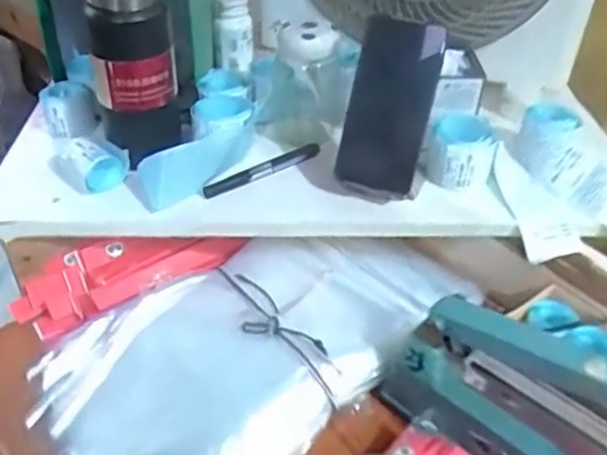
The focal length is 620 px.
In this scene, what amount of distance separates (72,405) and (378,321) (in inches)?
11.46

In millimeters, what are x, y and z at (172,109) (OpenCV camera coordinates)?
(-152, -138, 711)

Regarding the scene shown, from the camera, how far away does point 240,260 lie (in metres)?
0.645

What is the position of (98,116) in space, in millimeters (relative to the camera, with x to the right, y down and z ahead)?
(-236, -128, 700)

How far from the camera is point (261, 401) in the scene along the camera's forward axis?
56.2cm

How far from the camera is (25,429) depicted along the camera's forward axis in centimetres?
53.7

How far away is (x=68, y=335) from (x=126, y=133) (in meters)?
0.253

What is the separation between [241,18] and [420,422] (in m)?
0.513

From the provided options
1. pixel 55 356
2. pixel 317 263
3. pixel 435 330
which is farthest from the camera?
pixel 317 263

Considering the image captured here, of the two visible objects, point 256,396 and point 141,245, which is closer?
point 256,396

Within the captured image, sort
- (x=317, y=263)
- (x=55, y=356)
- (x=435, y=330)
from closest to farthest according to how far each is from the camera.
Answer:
(x=435, y=330)
(x=55, y=356)
(x=317, y=263)

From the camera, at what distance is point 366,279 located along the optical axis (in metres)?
0.642

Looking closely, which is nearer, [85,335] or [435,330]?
[435,330]

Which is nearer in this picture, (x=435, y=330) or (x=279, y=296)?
(x=435, y=330)

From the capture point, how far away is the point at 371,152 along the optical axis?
2.003 ft

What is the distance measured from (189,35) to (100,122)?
147mm

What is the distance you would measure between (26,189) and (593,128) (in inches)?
23.51

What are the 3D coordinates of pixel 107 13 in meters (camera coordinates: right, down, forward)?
(-0.180, -0.196, 0.556)

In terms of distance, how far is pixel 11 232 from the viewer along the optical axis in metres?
0.587

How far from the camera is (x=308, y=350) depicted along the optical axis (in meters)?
0.568

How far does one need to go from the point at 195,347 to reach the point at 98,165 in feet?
0.689

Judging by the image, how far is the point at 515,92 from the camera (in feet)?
2.559

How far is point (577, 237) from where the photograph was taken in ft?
1.987
